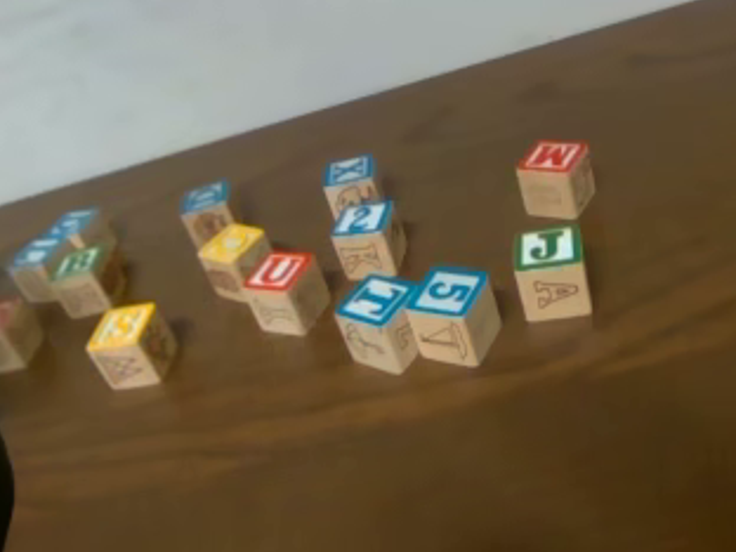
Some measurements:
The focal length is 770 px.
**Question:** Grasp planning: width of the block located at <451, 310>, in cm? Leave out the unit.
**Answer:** 4.2

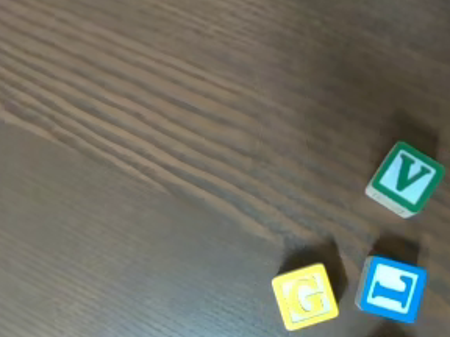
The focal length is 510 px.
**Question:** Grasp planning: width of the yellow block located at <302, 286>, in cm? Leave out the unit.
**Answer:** 3.0

